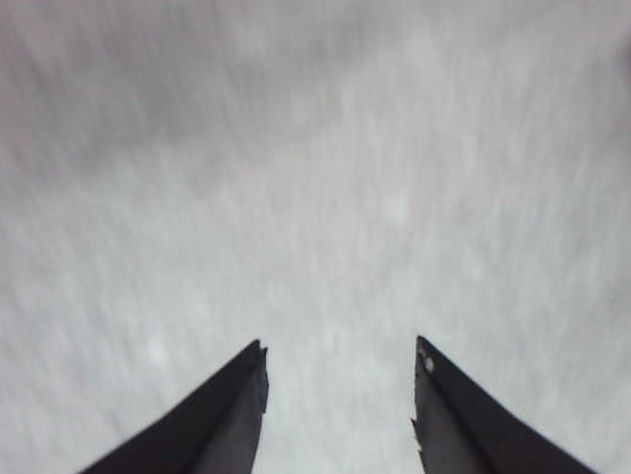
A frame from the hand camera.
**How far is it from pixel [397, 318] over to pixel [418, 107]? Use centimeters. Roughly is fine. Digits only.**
9

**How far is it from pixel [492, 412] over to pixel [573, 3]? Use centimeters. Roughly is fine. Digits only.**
17

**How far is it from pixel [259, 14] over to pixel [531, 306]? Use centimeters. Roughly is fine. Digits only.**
17

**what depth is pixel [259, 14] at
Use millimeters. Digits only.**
192

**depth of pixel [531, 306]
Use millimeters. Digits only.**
231

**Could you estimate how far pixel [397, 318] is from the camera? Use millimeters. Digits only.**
234

